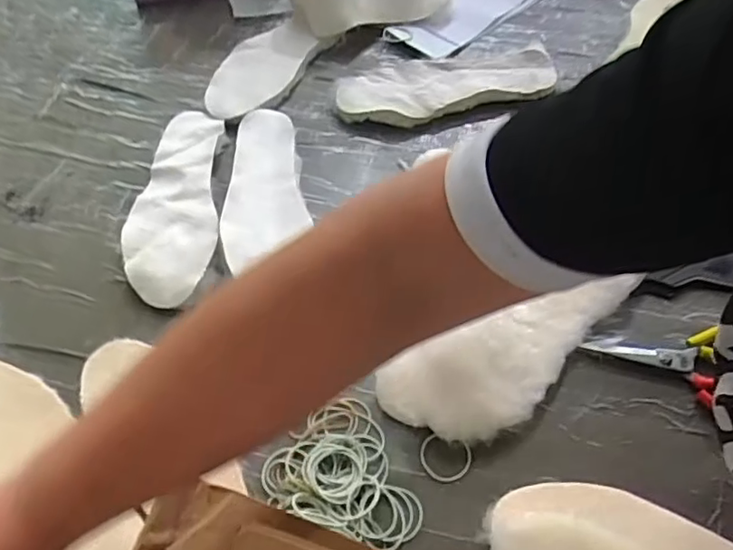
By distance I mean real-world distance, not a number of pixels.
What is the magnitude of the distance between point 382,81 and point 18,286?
0.456 m

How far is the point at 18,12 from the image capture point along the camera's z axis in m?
0.816

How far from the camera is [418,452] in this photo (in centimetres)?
49.2

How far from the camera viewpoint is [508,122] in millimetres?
278

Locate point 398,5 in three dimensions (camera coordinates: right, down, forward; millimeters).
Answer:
(42, -354, 791)

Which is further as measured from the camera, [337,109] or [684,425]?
[337,109]

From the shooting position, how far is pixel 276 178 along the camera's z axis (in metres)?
0.639

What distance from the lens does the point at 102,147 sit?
69.8 centimetres

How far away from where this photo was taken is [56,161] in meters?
0.688

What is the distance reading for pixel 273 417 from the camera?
1.017ft

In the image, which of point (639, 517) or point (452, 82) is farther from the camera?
point (452, 82)

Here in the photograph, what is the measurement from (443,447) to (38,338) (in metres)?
0.379

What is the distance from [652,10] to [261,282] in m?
0.760

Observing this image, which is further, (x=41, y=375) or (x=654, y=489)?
(x=41, y=375)

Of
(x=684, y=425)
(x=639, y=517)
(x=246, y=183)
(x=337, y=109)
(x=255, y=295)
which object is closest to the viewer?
(x=255, y=295)

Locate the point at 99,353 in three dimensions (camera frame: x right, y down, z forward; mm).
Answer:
(-230, 67, 518)

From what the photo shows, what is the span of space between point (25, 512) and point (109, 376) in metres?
0.231

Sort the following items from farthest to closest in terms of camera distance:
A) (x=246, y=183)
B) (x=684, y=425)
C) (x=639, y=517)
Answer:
(x=246, y=183) > (x=684, y=425) > (x=639, y=517)

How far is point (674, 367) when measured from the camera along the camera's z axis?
20.61 inches

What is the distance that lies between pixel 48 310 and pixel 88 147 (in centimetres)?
22.0

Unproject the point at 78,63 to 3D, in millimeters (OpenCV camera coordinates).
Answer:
(-372, -272, 775)

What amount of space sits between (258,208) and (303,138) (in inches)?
4.94

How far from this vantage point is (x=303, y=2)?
0.766m
